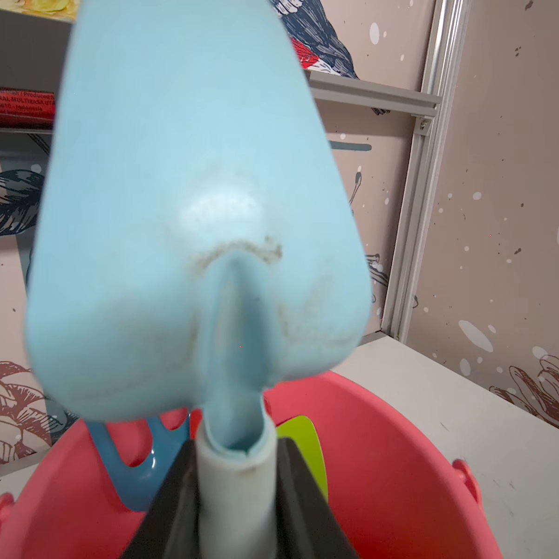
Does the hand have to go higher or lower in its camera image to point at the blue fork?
Down
